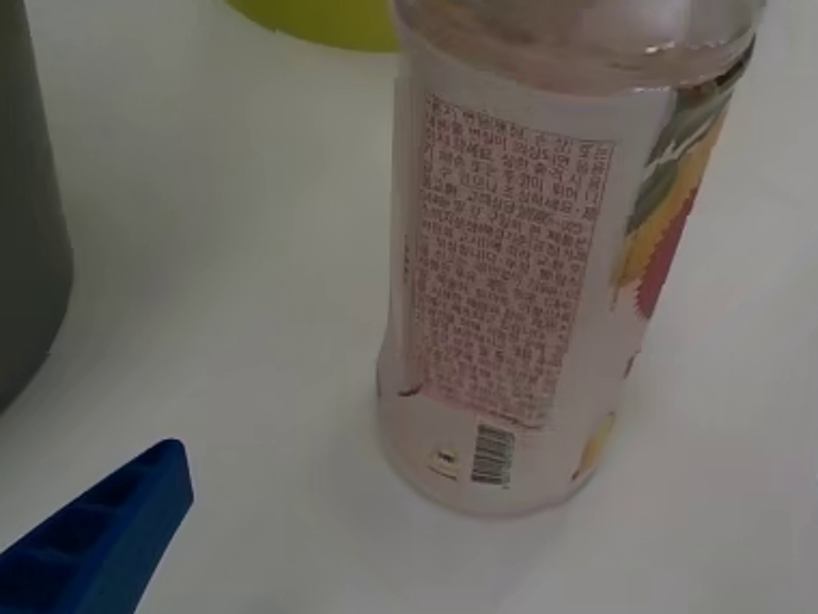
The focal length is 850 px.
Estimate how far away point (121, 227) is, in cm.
28.7
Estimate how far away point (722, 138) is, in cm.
35.9
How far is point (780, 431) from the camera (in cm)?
25.7
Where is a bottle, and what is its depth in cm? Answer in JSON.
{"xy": [575, 7], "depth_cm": 12.8}
